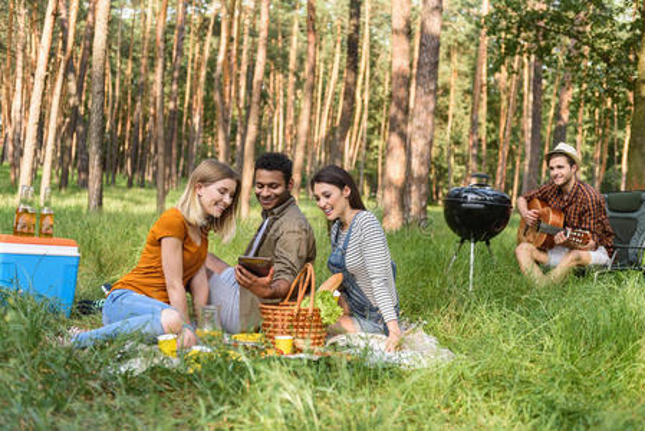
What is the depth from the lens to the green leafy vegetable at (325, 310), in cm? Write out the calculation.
Opposite edges: (302, 308), (342, 308)
True span across the view ~ 27.1 cm
Span in pixels = 342 - 302 = 40 px
Focal length ~ 650 px
Depth = focal length * true span / span in pixels = 650 * 27.1 / 40 = 440.4 cm
